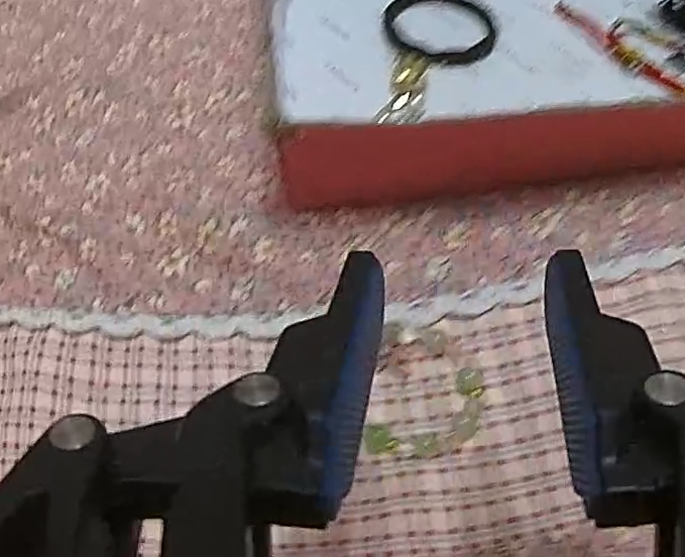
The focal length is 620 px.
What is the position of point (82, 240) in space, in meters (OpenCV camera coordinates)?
(-0.098, -0.009, 0.220)

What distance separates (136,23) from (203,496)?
0.267m

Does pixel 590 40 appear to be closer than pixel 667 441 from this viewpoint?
No

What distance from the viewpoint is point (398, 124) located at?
18.6 cm

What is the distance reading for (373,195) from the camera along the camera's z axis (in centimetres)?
21.7

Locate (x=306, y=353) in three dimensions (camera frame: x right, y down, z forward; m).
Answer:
(-0.006, 0.012, 0.096)

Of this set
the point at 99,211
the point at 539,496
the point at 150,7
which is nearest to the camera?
the point at 539,496

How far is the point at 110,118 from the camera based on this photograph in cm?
24.9

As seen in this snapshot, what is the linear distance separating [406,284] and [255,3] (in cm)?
16.5

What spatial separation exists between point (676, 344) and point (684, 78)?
0.451ft

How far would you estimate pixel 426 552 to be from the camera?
17.0 centimetres

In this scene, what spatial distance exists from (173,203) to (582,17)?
0.209m

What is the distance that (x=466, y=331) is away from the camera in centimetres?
20.0

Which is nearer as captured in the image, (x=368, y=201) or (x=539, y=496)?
(x=539, y=496)

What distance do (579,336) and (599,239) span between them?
131 mm

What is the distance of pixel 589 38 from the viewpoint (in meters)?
0.261

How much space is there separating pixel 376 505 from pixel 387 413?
1.18 inches

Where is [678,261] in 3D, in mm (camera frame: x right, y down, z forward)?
(120, -2, 202)

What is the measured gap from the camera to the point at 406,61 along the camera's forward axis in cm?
25.8

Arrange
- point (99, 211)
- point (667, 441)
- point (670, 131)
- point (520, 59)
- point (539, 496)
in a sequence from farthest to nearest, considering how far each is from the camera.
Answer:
1. point (520, 59)
2. point (99, 211)
3. point (670, 131)
4. point (539, 496)
5. point (667, 441)

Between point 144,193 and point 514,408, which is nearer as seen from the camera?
point 514,408

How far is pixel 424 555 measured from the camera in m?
0.169

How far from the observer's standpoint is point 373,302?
0.366ft
